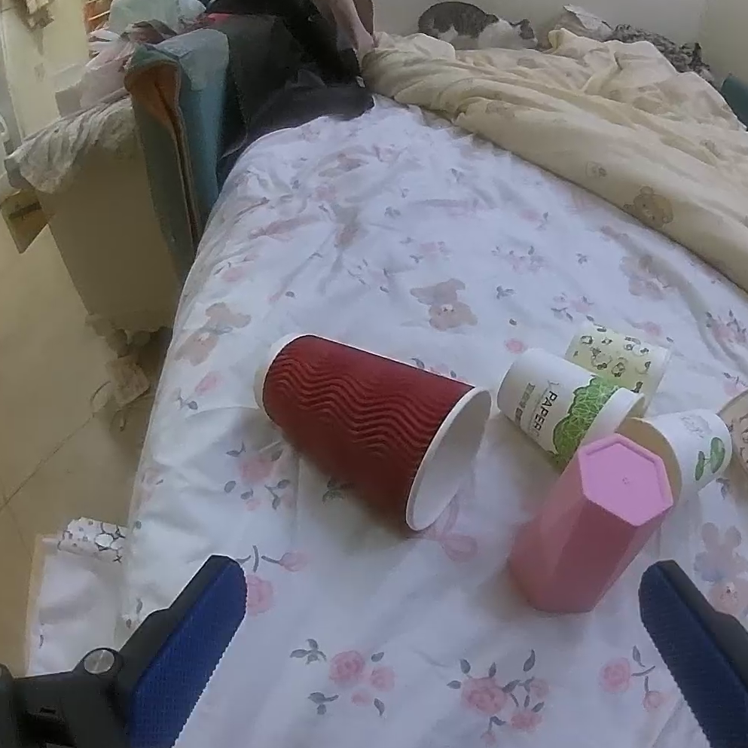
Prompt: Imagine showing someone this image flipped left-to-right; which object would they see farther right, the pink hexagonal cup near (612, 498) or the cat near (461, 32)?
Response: the cat

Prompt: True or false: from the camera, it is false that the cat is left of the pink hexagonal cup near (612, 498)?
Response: false

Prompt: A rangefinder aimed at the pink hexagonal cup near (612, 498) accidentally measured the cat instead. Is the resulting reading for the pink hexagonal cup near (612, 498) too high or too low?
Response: too high

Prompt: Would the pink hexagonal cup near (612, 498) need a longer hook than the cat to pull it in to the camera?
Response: no

